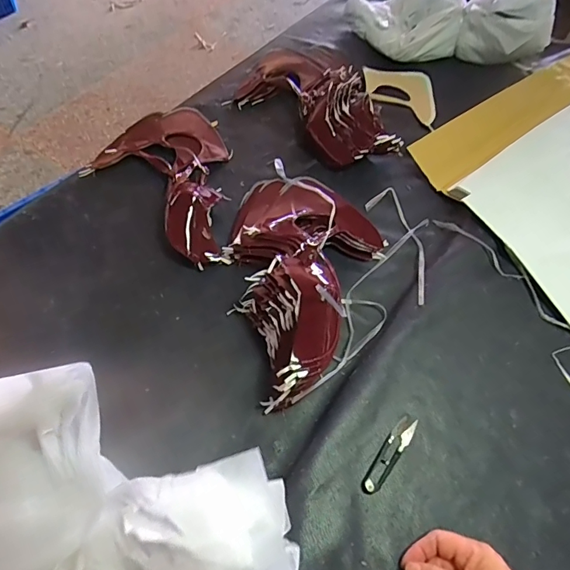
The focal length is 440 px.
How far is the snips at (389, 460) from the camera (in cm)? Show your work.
Edge pixels: (413, 417), (364, 492)
True size ≈ 10.3 cm
Size in pixels = √((413 - 364)² + (492 - 417)²) = 90 px
Distance = focal length · true size / size in pixels = 440 · 10.3 / 90 = 50.4 cm
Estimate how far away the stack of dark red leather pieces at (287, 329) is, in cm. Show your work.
Edge pixels: (272, 259), (317, 382)
True size ≈ 16.0 cm
Size in pixels = √((317 - 272)² + (382 - 259)²) = 131 px
Distance = focal length · true size / size in pixels = 440 · 16.0 / 131 = 53.7 cm
